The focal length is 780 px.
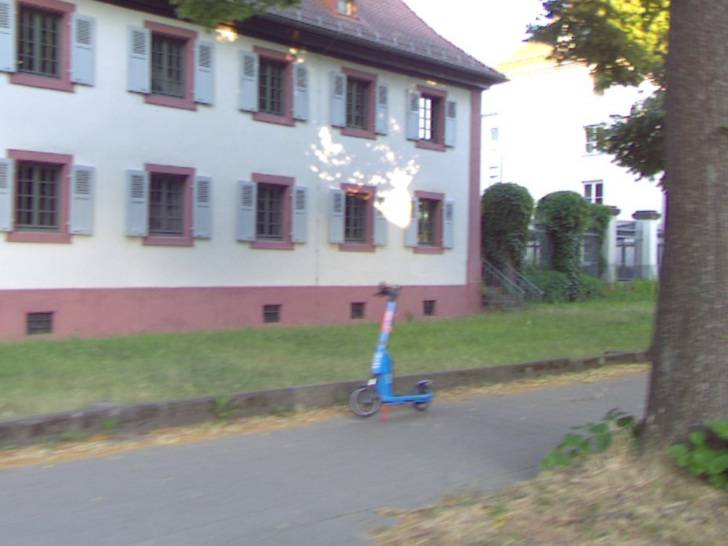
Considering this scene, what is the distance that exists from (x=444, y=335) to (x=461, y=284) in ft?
31.6

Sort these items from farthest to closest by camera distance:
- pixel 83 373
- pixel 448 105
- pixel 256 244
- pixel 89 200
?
1. pixel 448 105
2. pixel 256 244
3. pixel 89 200
4. pixel 83 373

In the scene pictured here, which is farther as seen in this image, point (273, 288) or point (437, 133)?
point (437, 133)

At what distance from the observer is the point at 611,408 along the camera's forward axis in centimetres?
854

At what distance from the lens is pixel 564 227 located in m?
29.1

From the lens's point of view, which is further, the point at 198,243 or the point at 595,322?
the point at 595,322

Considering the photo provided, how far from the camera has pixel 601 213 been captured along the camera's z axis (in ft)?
104

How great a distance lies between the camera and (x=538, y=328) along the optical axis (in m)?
17.3

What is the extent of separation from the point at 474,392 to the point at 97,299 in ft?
30.6

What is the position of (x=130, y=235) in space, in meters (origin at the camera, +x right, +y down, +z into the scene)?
(-4.97, -0.76, 16.13)

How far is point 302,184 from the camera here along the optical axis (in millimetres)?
19774

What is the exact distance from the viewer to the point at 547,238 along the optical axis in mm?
29251

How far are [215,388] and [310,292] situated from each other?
12.1m

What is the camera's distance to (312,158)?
20.0 meters

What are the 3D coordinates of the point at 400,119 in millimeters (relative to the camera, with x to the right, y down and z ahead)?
(963, -4170, 22589)

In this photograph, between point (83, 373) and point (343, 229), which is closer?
point (83, 373)

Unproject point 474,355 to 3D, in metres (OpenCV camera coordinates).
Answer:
(1.55, 1.15, 11.82)

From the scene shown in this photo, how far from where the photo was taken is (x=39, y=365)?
862 cm

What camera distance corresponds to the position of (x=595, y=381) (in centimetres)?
1033

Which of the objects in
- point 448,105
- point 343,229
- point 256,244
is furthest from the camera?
point 448,105

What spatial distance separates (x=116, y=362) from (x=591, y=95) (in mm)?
36784

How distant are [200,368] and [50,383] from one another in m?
1.85

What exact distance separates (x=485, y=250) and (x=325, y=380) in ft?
64.2
